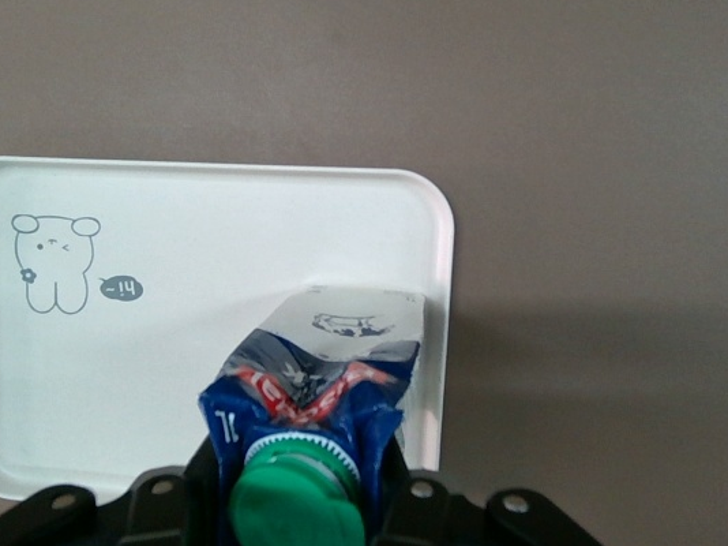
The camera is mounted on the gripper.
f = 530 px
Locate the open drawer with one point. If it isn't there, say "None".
None
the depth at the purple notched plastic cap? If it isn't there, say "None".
None
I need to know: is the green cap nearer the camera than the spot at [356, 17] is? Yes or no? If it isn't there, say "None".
yes
